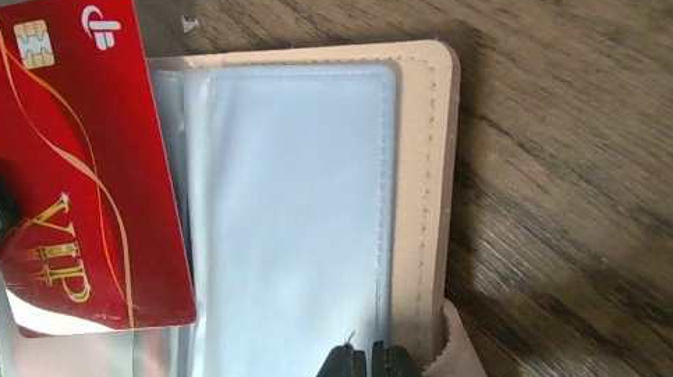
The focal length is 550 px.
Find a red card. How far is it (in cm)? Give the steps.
Location: (45, 77)
Endpoints: (27, 2), (96, 331)
Span in the image = √((96 - 27)² + (331 - 2)²) = 336 px
True span ≈ 8.4 cm
Depth = focal length · true span / span in the image = 550 · 8.4 / 336 = 13.8 cm
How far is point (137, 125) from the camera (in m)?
0.13
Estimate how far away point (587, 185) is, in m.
0.08
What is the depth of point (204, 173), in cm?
12.7
